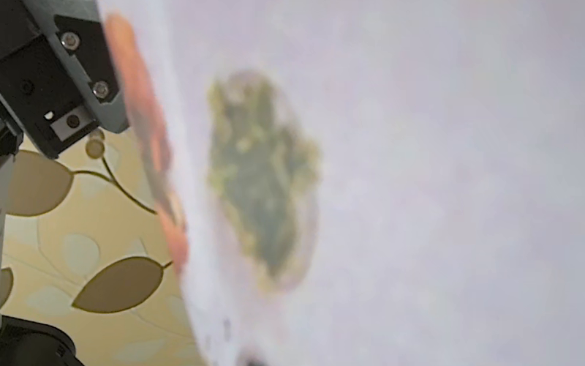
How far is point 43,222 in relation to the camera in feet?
2.458

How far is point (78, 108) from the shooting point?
0.823ft

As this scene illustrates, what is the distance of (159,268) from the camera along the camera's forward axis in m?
0.810

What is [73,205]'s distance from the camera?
0.752 metres

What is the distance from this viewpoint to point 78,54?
22.8 centimetres

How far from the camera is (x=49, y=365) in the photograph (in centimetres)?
43.6

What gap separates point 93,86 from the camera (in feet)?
0.764

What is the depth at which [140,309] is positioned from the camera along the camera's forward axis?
2.705 feet
